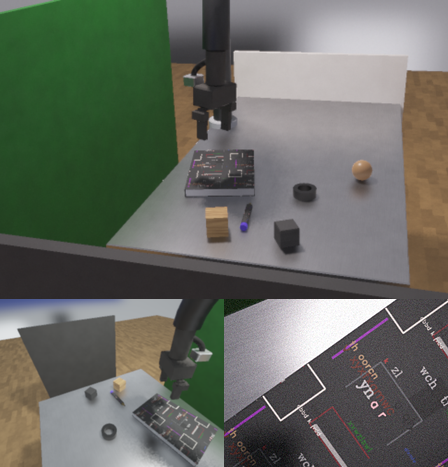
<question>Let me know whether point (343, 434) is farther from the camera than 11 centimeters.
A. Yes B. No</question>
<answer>A</answer>
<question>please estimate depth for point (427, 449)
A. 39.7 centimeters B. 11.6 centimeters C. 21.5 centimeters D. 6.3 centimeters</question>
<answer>C</answer>
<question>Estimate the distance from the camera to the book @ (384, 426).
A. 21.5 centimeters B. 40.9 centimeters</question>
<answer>A</answer>
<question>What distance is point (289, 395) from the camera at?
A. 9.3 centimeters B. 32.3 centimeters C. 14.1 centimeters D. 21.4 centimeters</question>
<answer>D</answer>
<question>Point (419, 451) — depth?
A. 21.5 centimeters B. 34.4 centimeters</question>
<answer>A</answer>
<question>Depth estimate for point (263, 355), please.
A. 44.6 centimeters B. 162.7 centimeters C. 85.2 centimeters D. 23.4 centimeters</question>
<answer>D</answer>
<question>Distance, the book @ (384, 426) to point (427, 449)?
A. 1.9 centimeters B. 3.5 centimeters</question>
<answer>B</answer>
